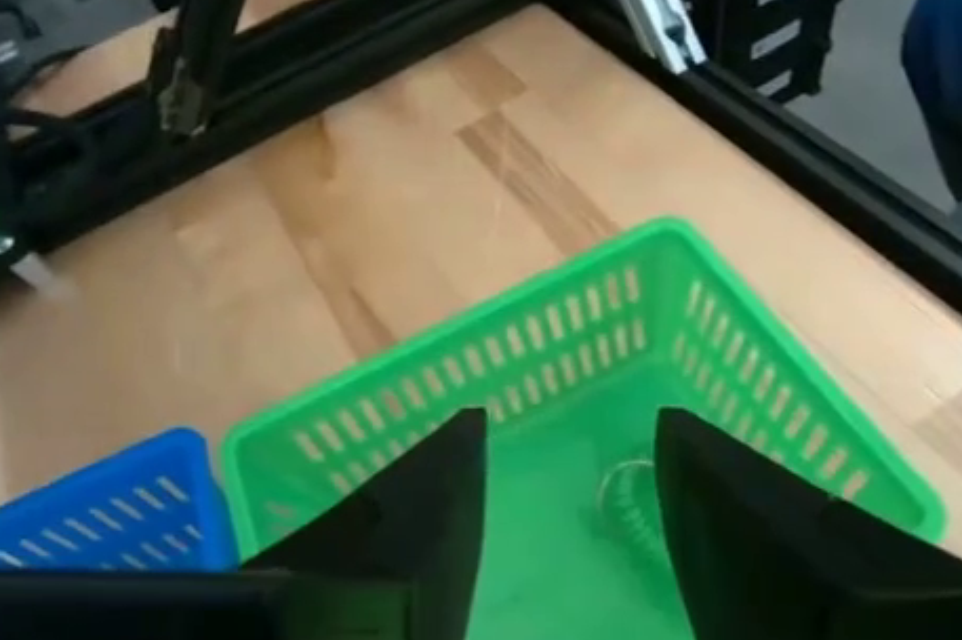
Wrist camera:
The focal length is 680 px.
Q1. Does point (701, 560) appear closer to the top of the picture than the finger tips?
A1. No.

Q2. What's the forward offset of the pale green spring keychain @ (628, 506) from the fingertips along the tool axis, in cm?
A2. About 8.4 centimetres, forward only.

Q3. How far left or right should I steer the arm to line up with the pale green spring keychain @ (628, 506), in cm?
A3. For the pale green spring keychain @ (628, 506): 2.5 centimetres to the right.

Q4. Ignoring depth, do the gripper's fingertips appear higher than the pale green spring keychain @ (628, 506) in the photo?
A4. Yes.

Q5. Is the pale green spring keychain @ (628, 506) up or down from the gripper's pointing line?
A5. For pointing at the pale green spring keychain @ (628, 506), the required vertical shift in the end effector's frame is down.

